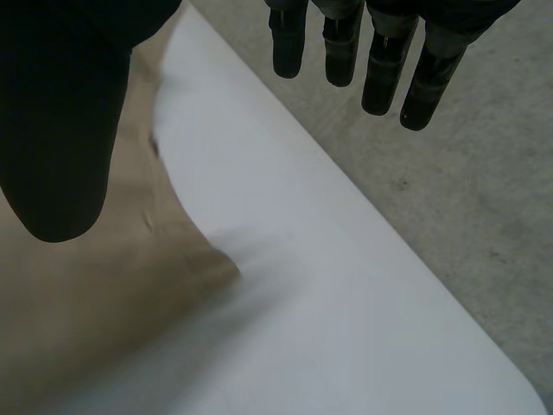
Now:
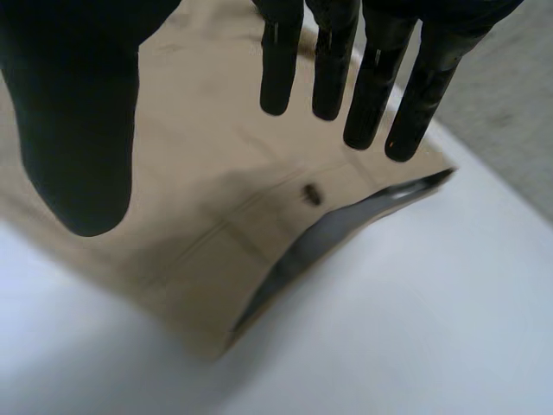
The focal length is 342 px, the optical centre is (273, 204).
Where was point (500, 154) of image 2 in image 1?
[400, 213]
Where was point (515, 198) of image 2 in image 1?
[409, 253]
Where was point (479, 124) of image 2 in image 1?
[384, 186]
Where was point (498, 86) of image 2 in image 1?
[399, 157]
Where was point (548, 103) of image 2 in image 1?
[434, 176]
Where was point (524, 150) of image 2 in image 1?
[417, 212]
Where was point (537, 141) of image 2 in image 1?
[426, 206]
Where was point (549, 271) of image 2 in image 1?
[431, 319]
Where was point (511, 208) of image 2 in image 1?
[406, 263]
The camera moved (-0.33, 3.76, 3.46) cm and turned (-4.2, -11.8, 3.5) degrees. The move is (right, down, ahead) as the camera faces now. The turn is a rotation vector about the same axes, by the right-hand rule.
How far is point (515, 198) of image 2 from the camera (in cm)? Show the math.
In image 1: (409, 253)
Lens distortion: small
Without the rotation = (409, 253) rotated by (4.2, 11.8, -3.5) degrees = (500, 220)
Shift in y = 220 − 198 = 22 px
Pixels from centre = 220 − 204 = 16 px
Depth = (focal length × move down − pixels from centre × move ahead) / shift = (342 × 3.76 − 16 × 3.46) / 22 = (1285.92 − 55.36) / 22 = 1230.56 / 22 = 55.9 cm
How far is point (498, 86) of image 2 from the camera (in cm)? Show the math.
In image 1: (399, 157)
Lens distortion: small
Without the rotation = (399, 157) rotated by (4.2, 11.8, -3.5) degrees = (485, 114)
Shift in y = 114 − 86 = 28 px
Pixels from centre = 114 − 204 = -90 px
Depth = (focal length × move down − pixels from centre × move ahead) / shift = (342 × 3.76 − (-90) × 3.46) / 28 = (1285.92 − (-311.4)) / 28 = 1597.32 / 28 = 57.0 cm
